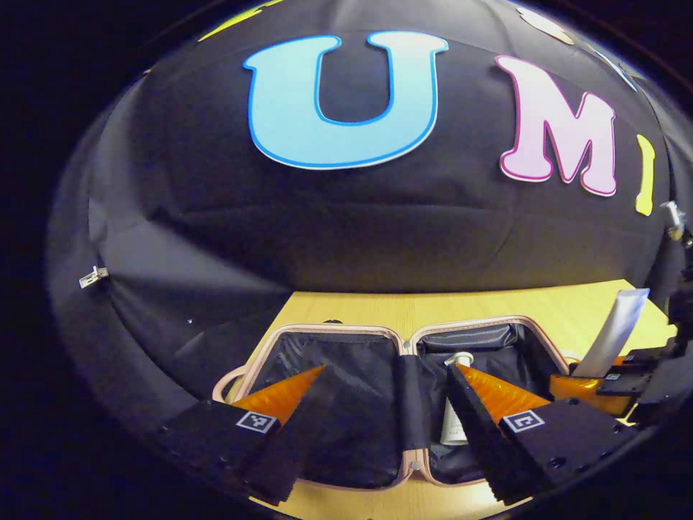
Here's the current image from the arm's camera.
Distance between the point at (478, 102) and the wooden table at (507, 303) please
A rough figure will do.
around 49cm
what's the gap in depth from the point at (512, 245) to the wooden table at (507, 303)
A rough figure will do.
around 7cm
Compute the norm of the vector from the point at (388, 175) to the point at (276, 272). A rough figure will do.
around 35cm
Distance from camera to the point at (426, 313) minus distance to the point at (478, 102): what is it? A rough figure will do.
around 24cm
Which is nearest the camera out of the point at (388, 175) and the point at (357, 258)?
the point at (388, 175)
